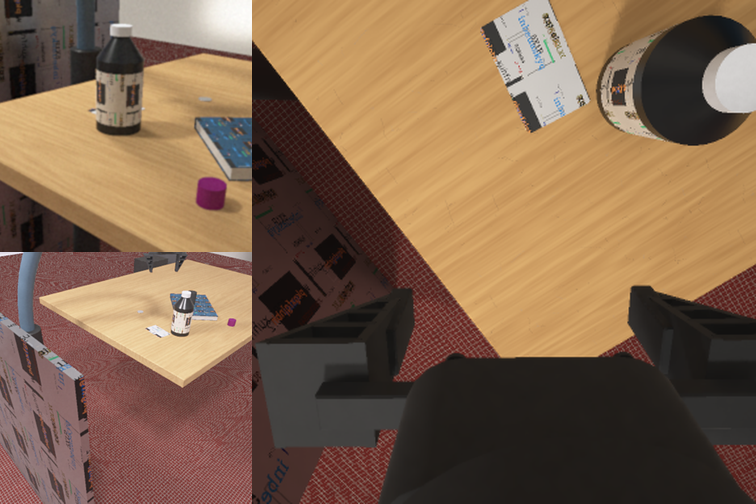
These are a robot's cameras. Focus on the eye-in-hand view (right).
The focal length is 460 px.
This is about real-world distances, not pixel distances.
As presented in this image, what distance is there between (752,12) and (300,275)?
0.789 m

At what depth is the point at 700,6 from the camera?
34.2cm

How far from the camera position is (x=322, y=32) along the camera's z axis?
33.5cm

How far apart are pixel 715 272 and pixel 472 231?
0.216 meters

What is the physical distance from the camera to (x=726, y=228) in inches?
15.65

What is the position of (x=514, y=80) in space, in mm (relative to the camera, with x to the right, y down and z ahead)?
(7, -132, 351)

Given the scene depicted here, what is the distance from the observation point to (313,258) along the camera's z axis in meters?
0.919

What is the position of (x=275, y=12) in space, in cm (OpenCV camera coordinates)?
(-16.9, -17.7, 32.9)

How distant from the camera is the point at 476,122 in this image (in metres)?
0.360

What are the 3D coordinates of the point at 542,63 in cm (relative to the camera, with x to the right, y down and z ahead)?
(2.9, -14.3, 34.8)

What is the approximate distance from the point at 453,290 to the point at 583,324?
123 millimetres

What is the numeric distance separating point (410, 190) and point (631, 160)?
183 millimetres

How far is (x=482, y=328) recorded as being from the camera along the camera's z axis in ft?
1.368

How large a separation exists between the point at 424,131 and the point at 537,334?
204 mm

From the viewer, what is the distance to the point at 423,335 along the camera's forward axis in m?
1.245

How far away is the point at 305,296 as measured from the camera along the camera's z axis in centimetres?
82.1

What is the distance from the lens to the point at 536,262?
39.9cm
